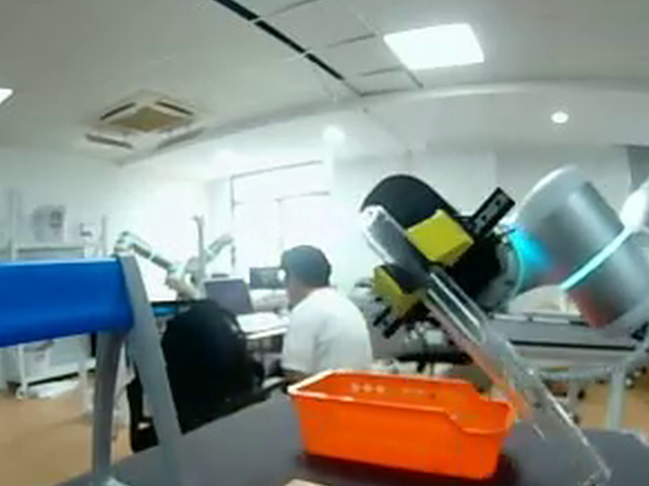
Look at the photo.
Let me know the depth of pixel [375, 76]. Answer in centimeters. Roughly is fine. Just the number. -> 373
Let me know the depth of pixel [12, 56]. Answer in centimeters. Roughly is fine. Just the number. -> 255
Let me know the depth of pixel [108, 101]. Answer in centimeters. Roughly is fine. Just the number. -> 367
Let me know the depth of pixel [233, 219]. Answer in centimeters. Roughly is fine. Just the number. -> 649
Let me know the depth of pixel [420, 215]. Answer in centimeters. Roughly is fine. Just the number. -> 36
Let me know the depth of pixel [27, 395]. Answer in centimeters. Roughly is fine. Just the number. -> 354
